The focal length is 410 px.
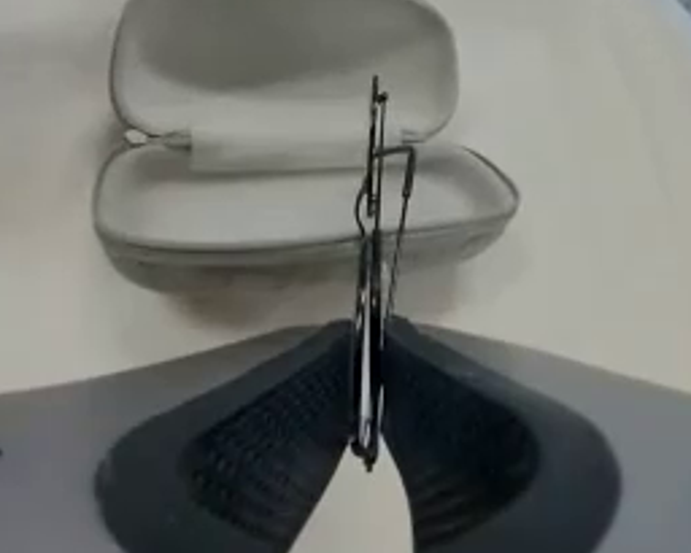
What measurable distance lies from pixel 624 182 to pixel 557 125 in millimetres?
65

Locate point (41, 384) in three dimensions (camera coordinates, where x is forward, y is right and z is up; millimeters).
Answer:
(137, -107, -46)

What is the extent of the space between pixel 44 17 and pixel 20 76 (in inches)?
1.81

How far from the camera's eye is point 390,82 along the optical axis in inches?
7.57

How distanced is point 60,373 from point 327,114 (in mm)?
156

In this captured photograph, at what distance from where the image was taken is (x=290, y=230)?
6.69 inches

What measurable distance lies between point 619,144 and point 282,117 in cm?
25.7

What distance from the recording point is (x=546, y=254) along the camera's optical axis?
0.212m

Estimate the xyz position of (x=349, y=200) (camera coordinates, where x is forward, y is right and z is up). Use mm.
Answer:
(183, 2, 33)

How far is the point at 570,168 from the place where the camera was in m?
0.238

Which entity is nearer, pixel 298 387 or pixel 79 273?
pixel 298 387

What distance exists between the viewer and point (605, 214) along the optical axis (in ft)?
0.769

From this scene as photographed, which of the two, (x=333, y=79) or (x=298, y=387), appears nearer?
(x=298, y=387)

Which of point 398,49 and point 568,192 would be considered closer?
point 398,49

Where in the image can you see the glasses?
(376,206)

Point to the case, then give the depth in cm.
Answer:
(282, 109), 17.9 cm

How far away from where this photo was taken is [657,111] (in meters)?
0.297

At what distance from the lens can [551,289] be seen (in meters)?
0.206

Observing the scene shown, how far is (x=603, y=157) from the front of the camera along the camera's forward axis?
0.824 feet
